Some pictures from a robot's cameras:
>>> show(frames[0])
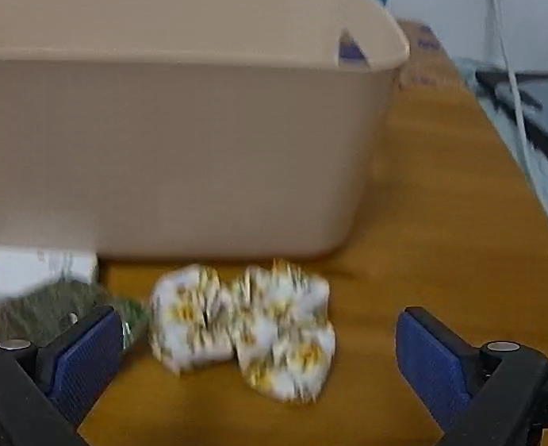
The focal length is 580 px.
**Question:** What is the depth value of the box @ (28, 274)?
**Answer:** 259 millimetres.

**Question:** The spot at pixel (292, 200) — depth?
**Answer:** 273 millimetres.

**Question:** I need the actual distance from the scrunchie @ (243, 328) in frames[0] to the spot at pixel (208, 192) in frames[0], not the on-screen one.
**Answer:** 62 millimetres.

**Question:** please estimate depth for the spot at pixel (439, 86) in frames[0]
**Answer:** 538 millimetres.

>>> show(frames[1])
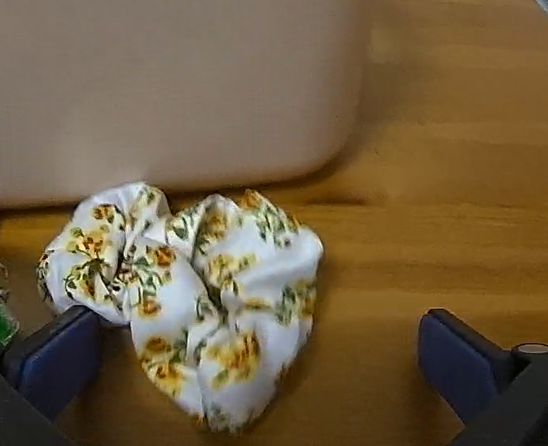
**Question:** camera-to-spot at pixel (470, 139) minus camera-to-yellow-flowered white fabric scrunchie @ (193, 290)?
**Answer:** 91 millimetres.

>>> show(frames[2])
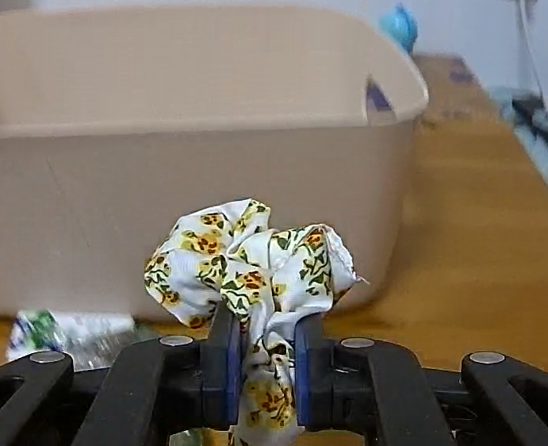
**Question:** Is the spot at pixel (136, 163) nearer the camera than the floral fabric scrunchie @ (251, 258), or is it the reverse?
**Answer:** The floral fabric scrunchie @ (251, 258).

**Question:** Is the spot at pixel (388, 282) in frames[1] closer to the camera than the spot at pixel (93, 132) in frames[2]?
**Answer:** Yep.

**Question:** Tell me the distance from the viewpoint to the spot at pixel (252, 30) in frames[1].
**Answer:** 149 millimetres.

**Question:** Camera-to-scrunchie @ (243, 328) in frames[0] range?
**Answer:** 246 millimetres.

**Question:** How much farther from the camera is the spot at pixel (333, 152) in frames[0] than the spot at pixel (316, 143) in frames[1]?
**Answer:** 69 millimetres.

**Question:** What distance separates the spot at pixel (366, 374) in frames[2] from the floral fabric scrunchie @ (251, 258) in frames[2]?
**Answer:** 51 millimetres.

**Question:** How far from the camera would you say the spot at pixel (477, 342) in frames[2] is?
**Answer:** 295 millimetres.

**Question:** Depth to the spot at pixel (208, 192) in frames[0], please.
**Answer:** 262 millimetres.

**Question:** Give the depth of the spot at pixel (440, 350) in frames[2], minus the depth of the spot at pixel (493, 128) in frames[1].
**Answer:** 54 millimetres.

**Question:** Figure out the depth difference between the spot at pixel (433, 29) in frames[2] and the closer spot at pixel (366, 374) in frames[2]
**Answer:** 584 millimetres.

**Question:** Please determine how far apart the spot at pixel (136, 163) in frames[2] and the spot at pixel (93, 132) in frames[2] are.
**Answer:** 21 millimetres.

